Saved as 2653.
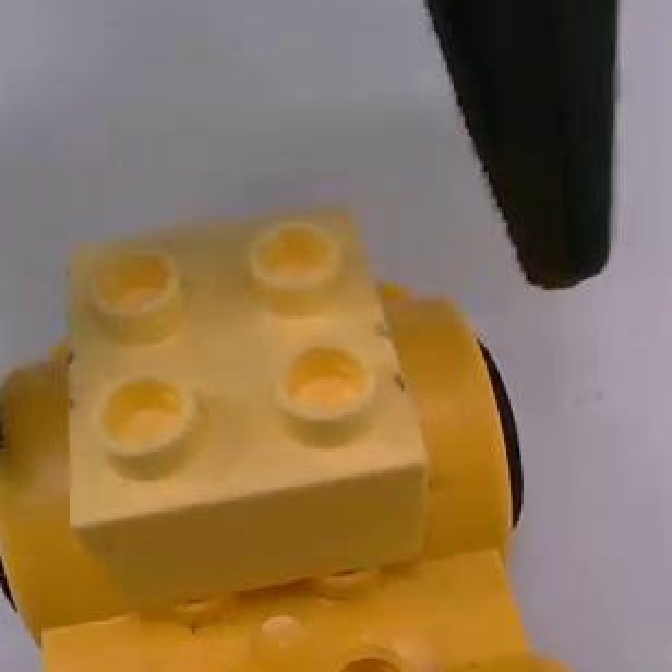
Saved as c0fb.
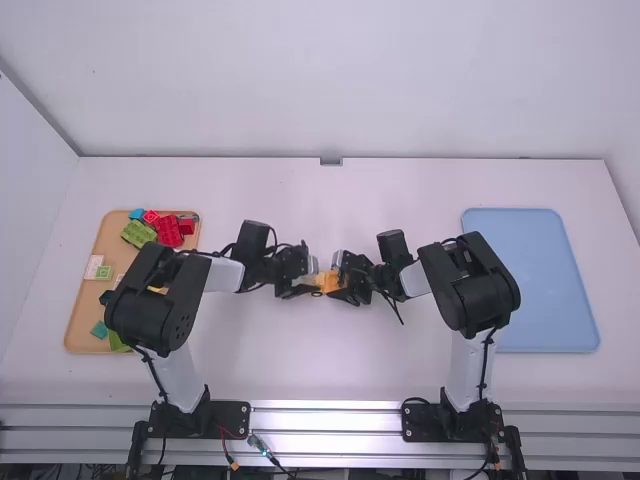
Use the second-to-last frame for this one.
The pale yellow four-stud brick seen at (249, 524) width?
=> It's about 3.2cm across.
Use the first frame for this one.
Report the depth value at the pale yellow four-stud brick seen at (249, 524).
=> It's about 8.0cm away.
